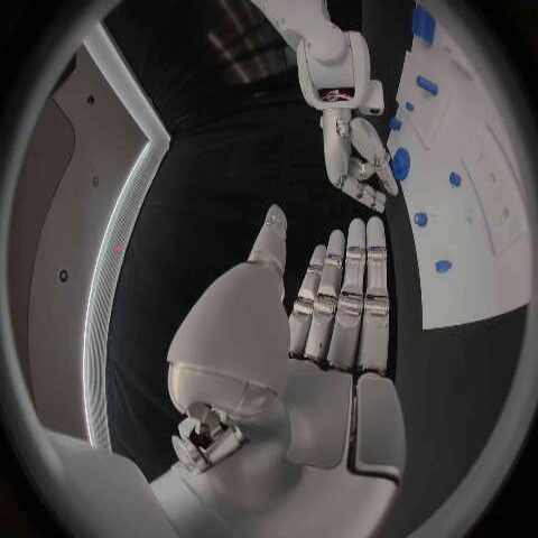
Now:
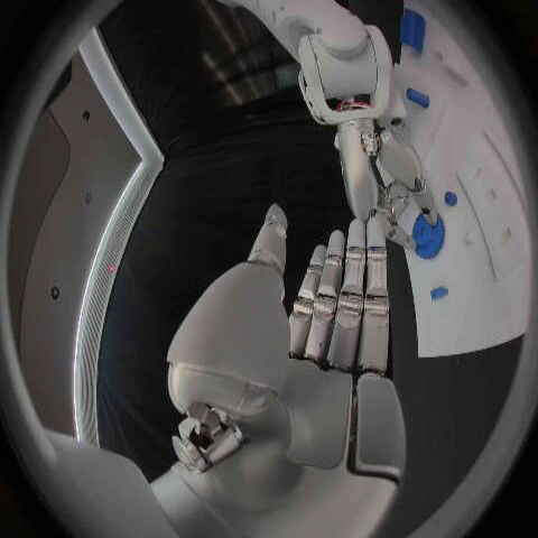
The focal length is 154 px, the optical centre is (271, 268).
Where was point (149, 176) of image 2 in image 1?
[156, 156]
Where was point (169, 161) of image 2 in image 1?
[176, 140]
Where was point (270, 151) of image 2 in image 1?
[279, 130]
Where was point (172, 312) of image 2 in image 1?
[181, 287]
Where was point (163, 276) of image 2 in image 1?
[172, 253]
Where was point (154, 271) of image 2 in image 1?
[162, 249]
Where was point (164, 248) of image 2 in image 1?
[172, 226]
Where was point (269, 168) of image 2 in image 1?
[278, 147]
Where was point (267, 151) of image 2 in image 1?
[276, 130]
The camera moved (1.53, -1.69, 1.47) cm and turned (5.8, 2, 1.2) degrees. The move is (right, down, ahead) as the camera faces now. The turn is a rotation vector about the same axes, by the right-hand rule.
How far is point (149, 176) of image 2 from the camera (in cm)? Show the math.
Match in image 1: (156, 156)
Lens distortion: too large to triangulate
Depth by eye ~ 122.9 cm
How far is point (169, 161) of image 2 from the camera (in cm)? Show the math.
Match in image 1: (176, 140)
Lens distortion: too large to triangulate
Depth by eye ~ 145.0 cm
